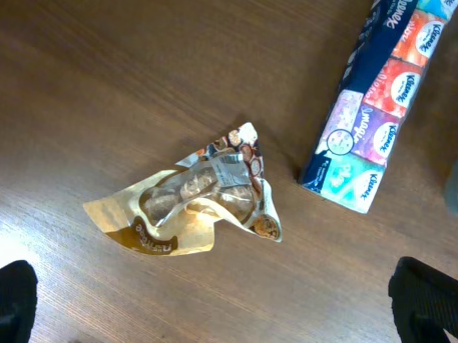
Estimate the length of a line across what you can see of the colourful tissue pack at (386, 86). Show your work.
Physical size ~ 7.5 cm
Endpoints: (346, 69), (414, 98)
Size in the image = sqrt((414 - 346)**2 + (98 - 69)**2) = 74 px
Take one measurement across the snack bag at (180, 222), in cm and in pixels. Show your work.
Physical size ~ 16.2 cm
Endpoints: (130, 248), (264, 181)
Size in the image = sqrt((264 - 130)**2 + (248 - 181)**2) = 150 px
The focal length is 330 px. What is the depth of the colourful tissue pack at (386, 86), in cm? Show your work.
Depth = focal length * physical size / size in the image = 330 * 7.5 / 74 = 33.4 cm
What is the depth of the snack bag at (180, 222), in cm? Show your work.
Depth = focal length * physical size / size in the image = 330 * 16.2 / 150 = 35.6 cm
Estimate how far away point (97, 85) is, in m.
0.406
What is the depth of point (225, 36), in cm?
39.7
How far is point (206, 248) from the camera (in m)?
0.349
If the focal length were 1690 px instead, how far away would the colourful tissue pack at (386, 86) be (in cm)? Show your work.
Depth = focal length * physical size / size in the image = 1690 * 7.5 / 74 = 171.3 cm
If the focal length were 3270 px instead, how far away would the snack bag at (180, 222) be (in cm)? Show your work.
Depth = focal length * physical size / size in the image = 3270 * 16.2 / 150 = 353.2 cm
